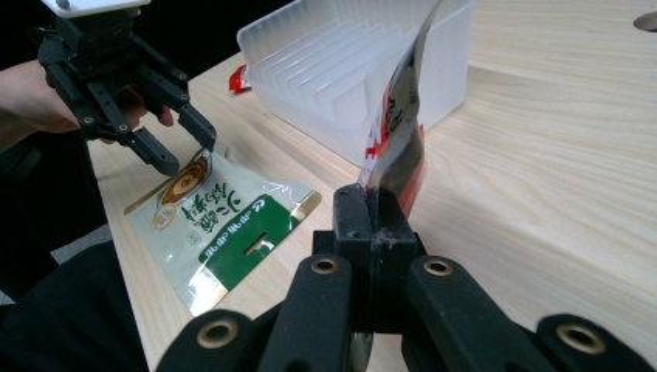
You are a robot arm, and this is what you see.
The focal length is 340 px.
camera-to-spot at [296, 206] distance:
11 in.
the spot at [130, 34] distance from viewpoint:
11 in.
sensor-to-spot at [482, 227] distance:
9 in.
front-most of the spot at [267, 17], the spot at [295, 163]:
The spot at [295, 163].
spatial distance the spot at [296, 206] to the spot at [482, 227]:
5 in.
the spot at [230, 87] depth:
19 in.
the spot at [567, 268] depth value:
7 in.
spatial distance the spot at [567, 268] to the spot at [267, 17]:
15 in.
